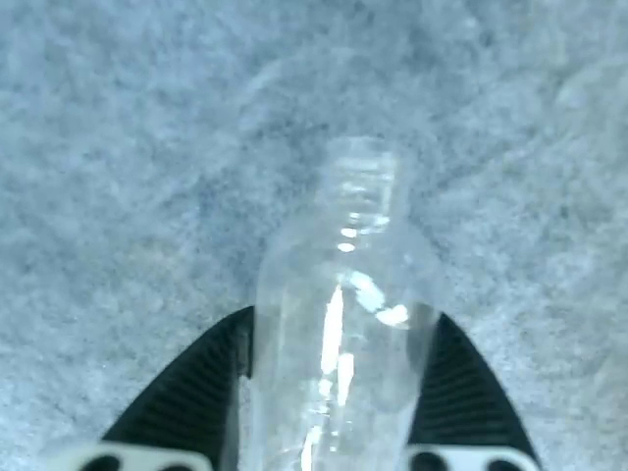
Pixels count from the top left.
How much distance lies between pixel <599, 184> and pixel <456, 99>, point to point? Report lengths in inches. 1.6
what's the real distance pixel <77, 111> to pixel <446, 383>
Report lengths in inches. 4.1
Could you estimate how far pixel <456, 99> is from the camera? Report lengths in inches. 3.9
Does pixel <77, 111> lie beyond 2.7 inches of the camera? Yes.
